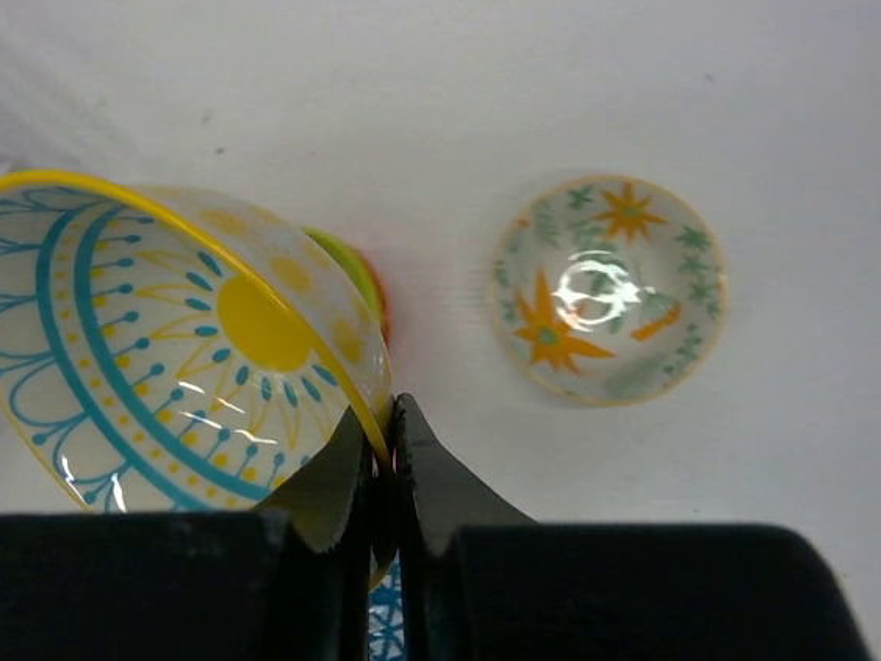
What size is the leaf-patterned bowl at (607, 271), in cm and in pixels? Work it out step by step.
Real span ≈ 11.7 cm
Opposite edges: (492, 289), (725, 289)
Span in pixels = 725 − 492 = 233 px
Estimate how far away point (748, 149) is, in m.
0.359
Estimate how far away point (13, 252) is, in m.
0.146
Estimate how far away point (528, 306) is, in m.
0.363
